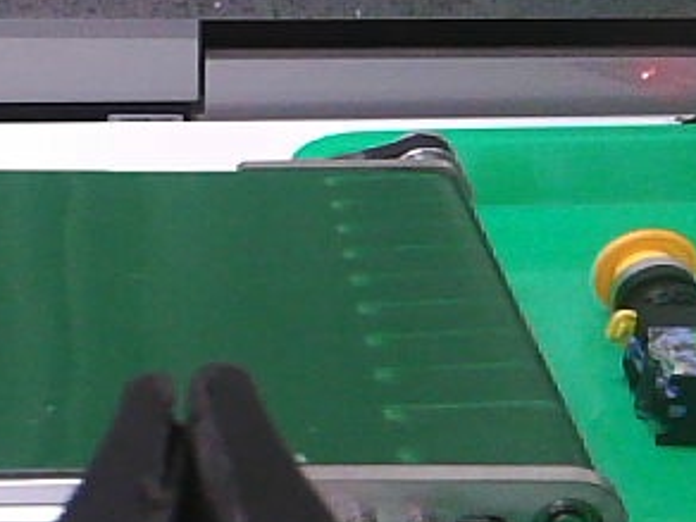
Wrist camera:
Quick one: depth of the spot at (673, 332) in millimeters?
405 mm
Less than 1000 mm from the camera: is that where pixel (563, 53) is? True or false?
true
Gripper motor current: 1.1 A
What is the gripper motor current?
The gripper motor current is 1.1 A.
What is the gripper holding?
The gripper isn't holding anything.
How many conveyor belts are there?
There is one conveyor belt.
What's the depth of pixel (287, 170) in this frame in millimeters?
401 mm
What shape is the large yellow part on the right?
Round, like a disc
